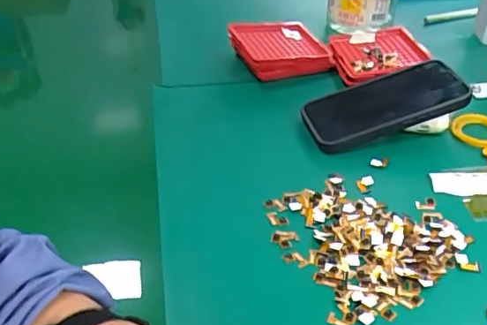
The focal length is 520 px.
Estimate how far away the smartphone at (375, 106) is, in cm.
52.5
